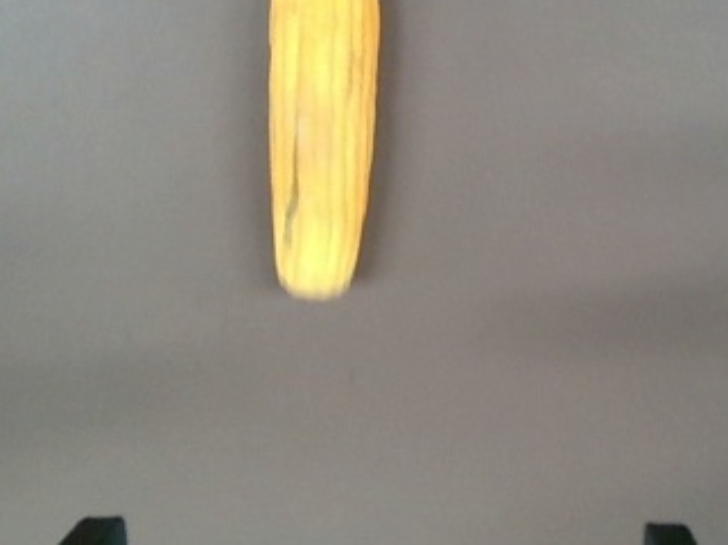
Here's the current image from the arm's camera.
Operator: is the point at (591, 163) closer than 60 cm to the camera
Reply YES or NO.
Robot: YES
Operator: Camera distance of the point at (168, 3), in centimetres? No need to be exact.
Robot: 43 cm
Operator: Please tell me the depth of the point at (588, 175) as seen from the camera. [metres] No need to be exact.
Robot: 0.44 m
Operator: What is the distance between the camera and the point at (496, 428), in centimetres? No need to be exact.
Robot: 48 cm
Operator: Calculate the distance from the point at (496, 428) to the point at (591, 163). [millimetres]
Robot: 152 mm
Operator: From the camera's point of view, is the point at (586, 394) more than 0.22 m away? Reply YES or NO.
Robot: YES
